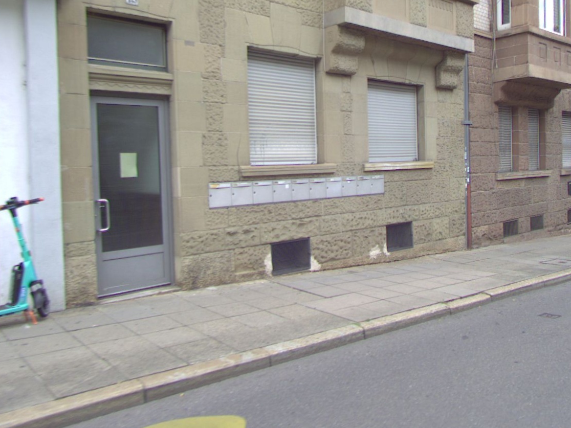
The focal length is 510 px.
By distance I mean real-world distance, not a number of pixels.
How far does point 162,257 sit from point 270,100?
282 cm

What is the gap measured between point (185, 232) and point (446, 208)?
6040mm

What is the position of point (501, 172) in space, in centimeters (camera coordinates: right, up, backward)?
(509, 95, -1182)

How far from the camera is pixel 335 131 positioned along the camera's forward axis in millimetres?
8450

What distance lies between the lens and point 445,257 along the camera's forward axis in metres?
9.84

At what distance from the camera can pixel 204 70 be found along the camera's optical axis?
22.5 ft

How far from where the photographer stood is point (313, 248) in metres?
8.24

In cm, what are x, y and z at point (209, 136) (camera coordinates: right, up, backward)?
(-105, 103, -696)

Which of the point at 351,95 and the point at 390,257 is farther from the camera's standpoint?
the point at 390,257

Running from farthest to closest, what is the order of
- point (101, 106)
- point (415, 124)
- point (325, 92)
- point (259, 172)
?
point (415, 124), point (325, 92), point (259, 172), point (101, 106)

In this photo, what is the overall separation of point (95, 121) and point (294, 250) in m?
3.77

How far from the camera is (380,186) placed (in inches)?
362

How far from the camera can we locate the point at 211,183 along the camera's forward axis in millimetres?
7024

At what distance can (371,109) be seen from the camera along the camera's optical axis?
928 centimetres

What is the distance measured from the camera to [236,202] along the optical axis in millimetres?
7280

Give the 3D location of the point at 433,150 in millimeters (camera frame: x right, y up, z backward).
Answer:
(3003, 1237, -10183)

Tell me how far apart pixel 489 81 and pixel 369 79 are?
392 cm

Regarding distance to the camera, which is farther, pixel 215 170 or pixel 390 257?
pixel 390 257

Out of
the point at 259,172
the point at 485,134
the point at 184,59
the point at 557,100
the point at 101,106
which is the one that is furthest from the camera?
the point at 557,100

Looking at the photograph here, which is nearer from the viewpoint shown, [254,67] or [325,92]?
[254,67]

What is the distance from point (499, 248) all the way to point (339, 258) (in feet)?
14.8

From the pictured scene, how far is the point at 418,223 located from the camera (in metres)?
9.96

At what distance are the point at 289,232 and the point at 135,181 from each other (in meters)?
2.45
